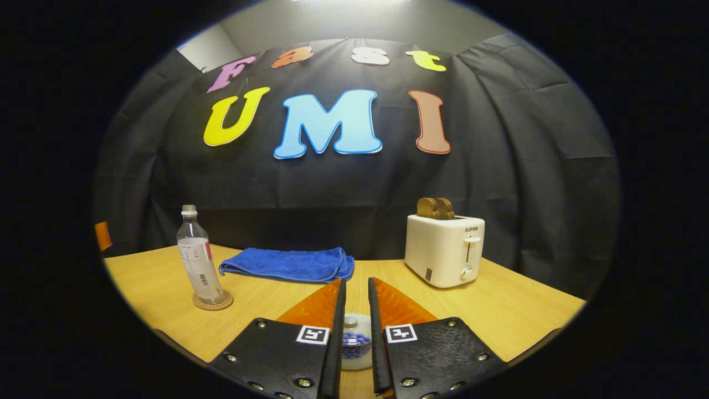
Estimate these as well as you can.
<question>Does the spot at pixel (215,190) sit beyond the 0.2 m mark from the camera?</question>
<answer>Yes</answer>
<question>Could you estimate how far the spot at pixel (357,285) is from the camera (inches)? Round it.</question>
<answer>Roughly 14 in</answer>
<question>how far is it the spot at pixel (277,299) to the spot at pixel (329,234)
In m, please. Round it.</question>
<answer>Roughly 0.29 m</answer>
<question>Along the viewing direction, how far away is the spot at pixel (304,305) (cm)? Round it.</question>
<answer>Roughly 9 cm</answer>
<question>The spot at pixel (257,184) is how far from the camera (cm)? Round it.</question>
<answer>Roughly 52 cm</answer>
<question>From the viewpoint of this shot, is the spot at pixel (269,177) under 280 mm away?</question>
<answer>No</answer>
